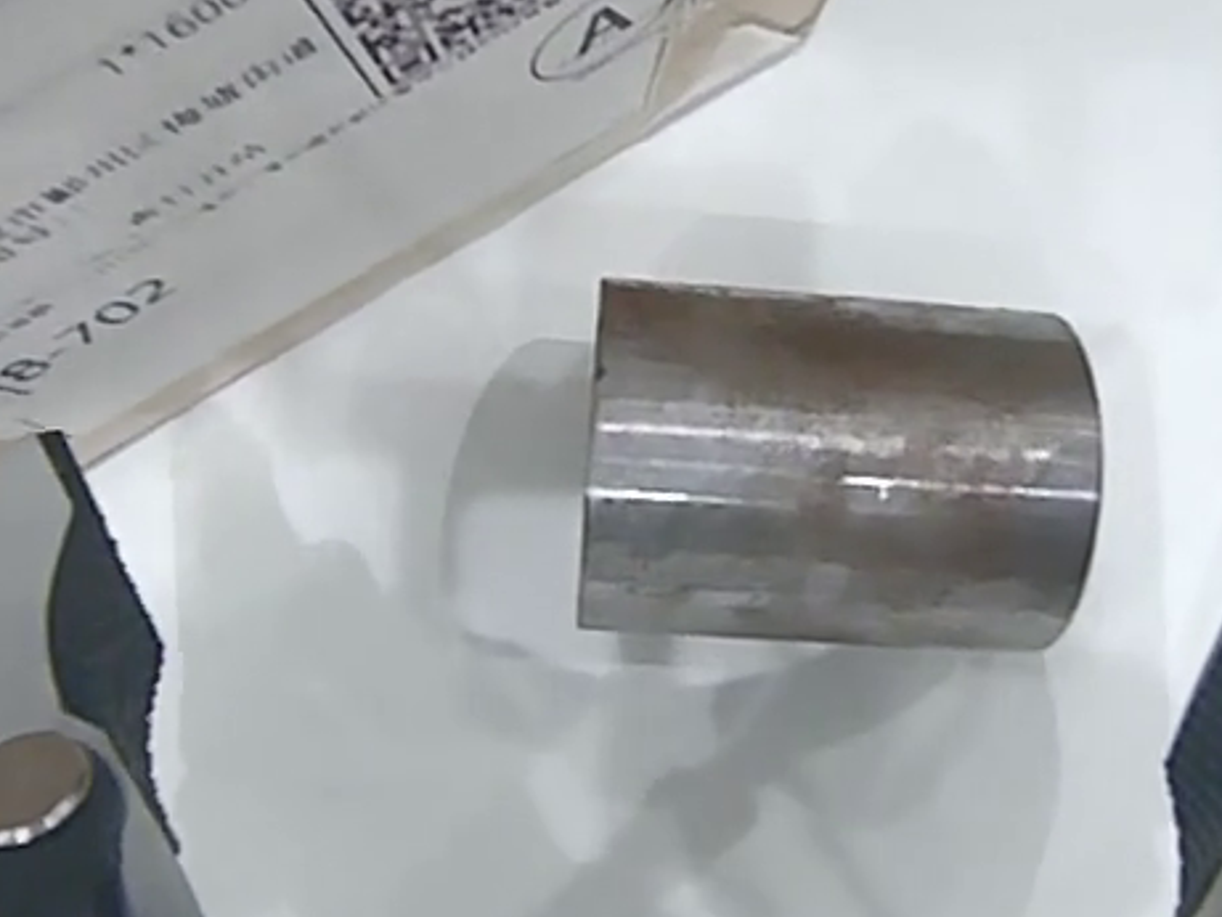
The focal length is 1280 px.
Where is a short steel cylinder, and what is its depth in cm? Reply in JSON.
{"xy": [836, 462], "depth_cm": 12.5}
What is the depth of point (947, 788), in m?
0.152
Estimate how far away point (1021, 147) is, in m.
0.166
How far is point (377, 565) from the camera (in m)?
0.146
